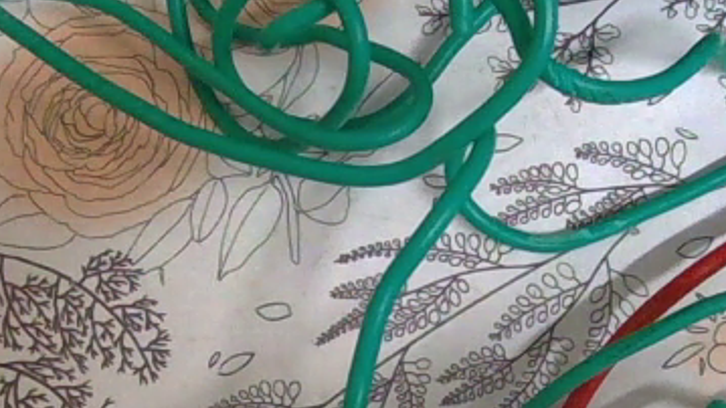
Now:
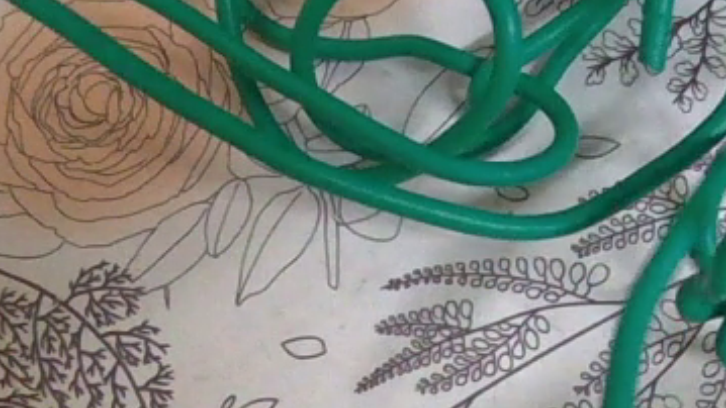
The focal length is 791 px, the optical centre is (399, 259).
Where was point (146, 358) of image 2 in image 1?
[147, 325]
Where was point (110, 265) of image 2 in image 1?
[114, 252]
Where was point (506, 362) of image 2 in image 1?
[435, 317]
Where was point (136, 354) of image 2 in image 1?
[139, 322]
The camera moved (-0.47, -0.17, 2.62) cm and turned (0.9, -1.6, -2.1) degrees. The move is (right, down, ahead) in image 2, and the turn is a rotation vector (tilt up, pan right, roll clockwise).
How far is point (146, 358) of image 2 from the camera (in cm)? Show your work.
In image 1: (147, 325)
Lens distortion: small
Without the rotation = (147, 325) rotated by (-0.9, 1.6, 2.1) degrees = (168, 328)
Disparity in y = 328 − 358 = -30 px
Pixels from centre = 328 − 259 = 69 px
Depth = (focal length × move down − pixels from centre × move ahead) ÷ disparity = (791 × (-0.17) − 69 × 2.62) ÷ (-30) = (-134.47 − 180.78) ÷ (-30) = -315.25 ÷ (-30) = 10.5 cm
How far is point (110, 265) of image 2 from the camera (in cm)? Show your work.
In image 1: (114, 252)
Lens distortion: small
Without the rotation = (114, 252) rotated by (-0.9, 1.6, 2.1) degrees = (139, 254)
Disparity in x = 139 − 110 = 29 px
Pixels from centre = 139 − 399 = -260 px
Depth = (focal length × move right − pixels from centre × move ahead) ÷ disparity = (791 × (-0.47) − (-260) × 2.62) ÷ 29 = (-371.77 − (-681.2)) ÷ 29 = 309.43 ÷ 29 = 10.7 cm
